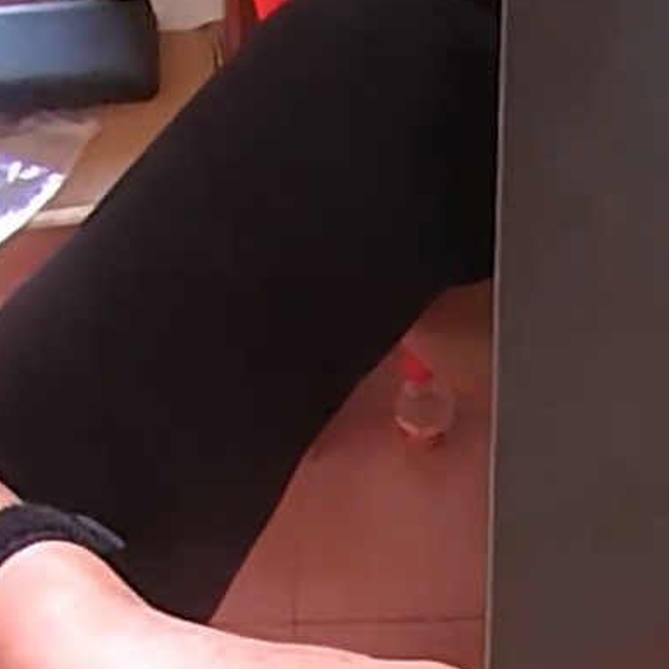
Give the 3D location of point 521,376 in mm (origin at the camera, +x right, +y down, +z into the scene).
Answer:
(59, 13, 335)

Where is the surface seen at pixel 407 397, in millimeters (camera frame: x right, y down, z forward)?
(70, 60, 1021)

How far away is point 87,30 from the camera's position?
0.71 meters

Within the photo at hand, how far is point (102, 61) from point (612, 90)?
0.42m

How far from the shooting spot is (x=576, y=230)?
341 mm

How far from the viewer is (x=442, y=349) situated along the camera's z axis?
1.754ft

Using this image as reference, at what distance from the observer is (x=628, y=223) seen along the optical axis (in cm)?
34.3

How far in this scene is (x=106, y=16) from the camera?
71.3 cm

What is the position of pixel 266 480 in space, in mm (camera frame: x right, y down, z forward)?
(-32, 71, 529)

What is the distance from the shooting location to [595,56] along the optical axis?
1.214 feet

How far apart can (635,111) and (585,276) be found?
0.209 ft

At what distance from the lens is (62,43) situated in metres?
0.71

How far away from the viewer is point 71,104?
2.338 ft

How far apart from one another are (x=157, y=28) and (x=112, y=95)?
0.06 m

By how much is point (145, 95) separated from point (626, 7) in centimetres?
40.6

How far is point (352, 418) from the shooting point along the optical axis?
1.05m
